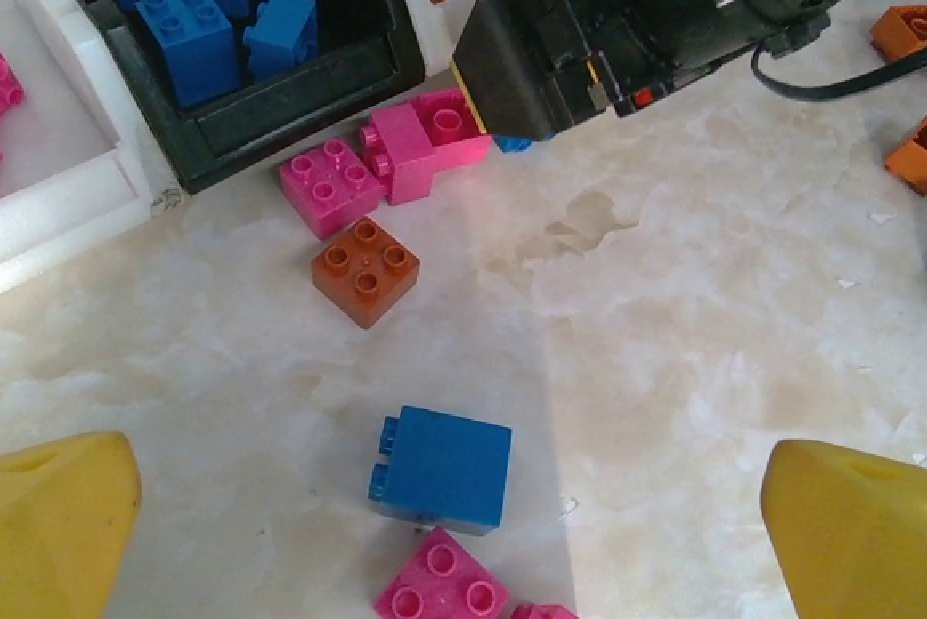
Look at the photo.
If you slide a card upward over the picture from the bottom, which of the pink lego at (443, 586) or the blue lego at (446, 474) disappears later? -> the blue lego
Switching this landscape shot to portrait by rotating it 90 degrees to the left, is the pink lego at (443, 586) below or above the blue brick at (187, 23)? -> above
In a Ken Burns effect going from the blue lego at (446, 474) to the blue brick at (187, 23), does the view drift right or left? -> left
